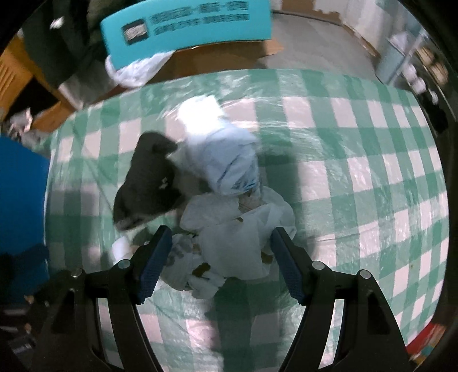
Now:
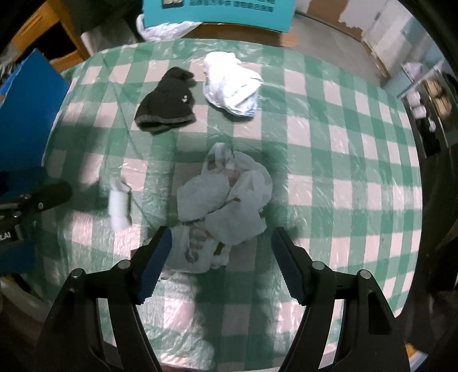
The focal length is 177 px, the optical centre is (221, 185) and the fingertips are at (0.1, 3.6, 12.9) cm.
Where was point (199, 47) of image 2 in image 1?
[170, 94]
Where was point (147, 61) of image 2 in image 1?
[117, 125]
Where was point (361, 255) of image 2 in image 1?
[390, 290]
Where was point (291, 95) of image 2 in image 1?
[298, 133]
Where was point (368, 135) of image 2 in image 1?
[389, 153]
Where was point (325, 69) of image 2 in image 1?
[330, 83]
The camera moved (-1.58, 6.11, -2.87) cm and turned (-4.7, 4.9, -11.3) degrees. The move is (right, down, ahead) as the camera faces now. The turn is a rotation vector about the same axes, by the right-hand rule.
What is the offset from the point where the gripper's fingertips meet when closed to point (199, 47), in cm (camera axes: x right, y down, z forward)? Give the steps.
Match in image 1: (170, 94)
Lens distortion: too large to triangulate
Estimated depth ≈ 17.9 cm
Right of the camera ≈ -3.0 cm
Down from the camera ≈ -18.0 cm
Offset = (right, down, depth) - fingertips = (-3.0, -18.0, 17.9) - (0.1, 3.6, 12.9) = (-3.1, -21.6, 5.0) cm
Would closing now pinch that exact spot? no
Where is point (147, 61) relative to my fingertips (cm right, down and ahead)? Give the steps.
Match in image 1: (117, 125)
Lens distortion: too large to triangulate
Estimated depth ≈ 18.0 cm
Right of the camera ≈ -10.0 cm
Down from the camera ≈ -16.6 cm
Offset = (right, down, depth) - fingertips = (-10.0, -16.6, 18.0) - (0.1, 3.6, 12.9) = (-10.1, -20.2, 5.1) cm
Would closing now pinch that exact spot? no
